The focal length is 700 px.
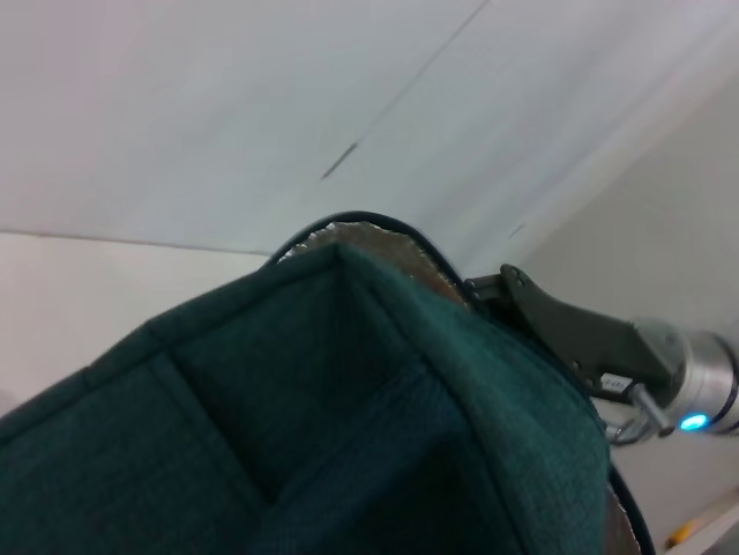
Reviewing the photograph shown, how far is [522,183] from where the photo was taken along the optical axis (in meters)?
1.069

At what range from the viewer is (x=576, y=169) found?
3.946 feet

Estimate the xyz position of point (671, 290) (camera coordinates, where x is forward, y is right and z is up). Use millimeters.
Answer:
(1521, 662, -21)

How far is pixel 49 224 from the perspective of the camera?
0.471 metres

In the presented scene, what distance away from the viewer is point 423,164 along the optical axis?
2.512 feet

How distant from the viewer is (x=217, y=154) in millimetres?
516

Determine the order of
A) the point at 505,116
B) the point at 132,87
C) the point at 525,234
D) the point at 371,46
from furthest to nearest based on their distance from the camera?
1. the point at 525,234
2. the point at 505,116
3. the point at 371,46
4. the point at 132,87

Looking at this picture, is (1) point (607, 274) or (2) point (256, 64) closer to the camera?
(2) point (256, 64)

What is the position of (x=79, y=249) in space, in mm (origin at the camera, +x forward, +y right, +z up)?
(498, -199, 22)

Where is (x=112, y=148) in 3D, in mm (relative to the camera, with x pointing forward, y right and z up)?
(445, -156, 83)

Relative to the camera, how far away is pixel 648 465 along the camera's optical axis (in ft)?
5.155

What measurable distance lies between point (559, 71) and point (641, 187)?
812mm

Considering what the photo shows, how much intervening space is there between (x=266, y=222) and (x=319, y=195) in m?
0.059

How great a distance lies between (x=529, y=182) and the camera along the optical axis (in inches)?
42.74

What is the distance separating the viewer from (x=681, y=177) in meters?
1.476

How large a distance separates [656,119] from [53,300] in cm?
111.1

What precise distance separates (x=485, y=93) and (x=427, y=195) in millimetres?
180

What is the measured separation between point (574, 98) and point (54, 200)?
661mm

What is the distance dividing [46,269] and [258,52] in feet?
0.638

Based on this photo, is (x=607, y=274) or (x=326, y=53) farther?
(x=607, y=274)

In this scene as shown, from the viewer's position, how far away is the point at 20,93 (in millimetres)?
368

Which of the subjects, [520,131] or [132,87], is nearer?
[132,87]

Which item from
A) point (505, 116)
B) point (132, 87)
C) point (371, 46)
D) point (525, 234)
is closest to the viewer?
point (132, 87)
